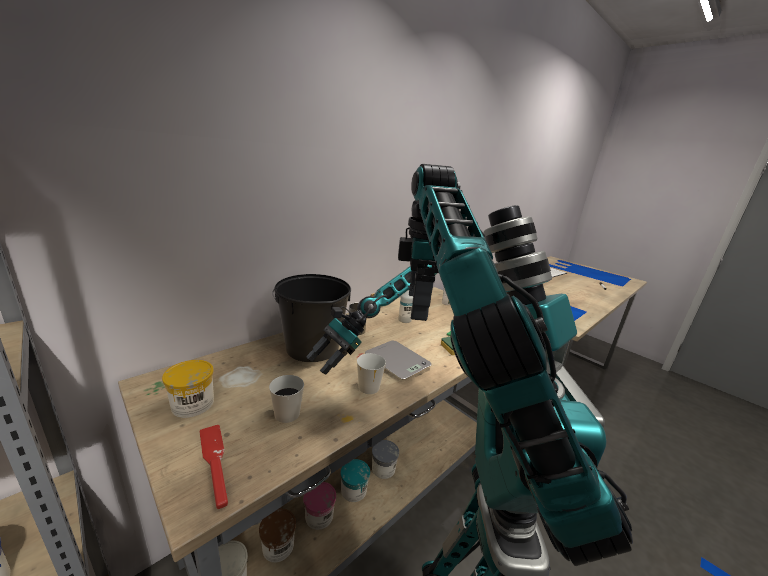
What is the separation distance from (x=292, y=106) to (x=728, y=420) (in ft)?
11.939

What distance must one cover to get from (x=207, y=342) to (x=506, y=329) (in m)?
1.204

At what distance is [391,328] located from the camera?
1.574m

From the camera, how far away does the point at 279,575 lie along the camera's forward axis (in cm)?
119.1

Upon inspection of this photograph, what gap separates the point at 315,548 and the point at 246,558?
0.865 feet

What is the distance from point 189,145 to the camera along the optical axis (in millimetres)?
1011

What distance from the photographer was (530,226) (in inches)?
23.52

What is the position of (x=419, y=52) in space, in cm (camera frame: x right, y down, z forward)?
(15.3, -101.7, 146.9)

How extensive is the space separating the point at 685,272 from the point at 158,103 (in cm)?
393.9

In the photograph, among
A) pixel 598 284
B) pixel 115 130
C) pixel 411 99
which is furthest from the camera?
pixel 598 284

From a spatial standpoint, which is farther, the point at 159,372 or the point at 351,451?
the point at 159,372

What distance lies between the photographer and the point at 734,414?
265.8 centimetres

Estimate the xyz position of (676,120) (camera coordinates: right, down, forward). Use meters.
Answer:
(2.487, -1.424, 2.893)

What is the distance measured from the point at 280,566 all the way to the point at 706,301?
3643mm

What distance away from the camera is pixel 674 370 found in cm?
314.5

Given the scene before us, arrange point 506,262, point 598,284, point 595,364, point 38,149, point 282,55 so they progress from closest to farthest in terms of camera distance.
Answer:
point 506,262 → point 38,149 → point 282,55 → point 598,284 → point 595,364

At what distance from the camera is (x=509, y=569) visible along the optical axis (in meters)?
0.703

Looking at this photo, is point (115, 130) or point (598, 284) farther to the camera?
point (598, 284)

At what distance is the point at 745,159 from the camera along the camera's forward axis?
265.0 cm

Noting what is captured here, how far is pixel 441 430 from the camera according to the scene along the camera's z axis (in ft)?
6.217

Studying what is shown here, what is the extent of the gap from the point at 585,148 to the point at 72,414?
3.789 meters

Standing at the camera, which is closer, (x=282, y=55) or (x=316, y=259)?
(x=282, y=55)

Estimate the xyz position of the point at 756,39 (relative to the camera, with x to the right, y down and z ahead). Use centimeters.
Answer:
(273.6, -182.6, 250.0)
